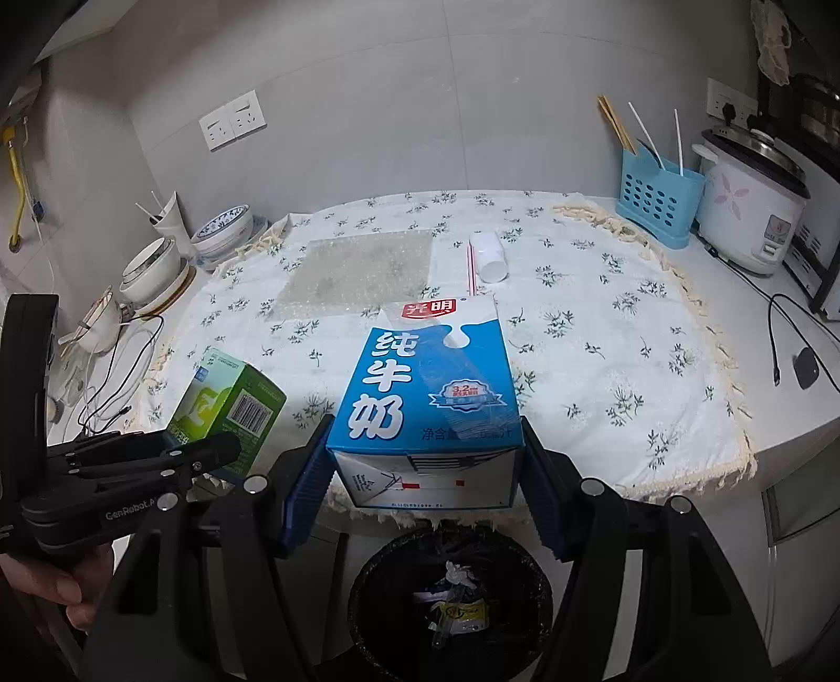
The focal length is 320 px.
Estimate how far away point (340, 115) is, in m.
0.484
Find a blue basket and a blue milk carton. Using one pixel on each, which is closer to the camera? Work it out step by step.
Blue basket: pixel (660, 200), depth ≈ 39.3 cm
Blue milk carton: pixel (427, 429), depth ≈ 9.9 cm
Compare the depths: 9.9 < 39.3
Closer to the camera: blue milk carton
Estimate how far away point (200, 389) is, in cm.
16.7
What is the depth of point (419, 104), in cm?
46.3
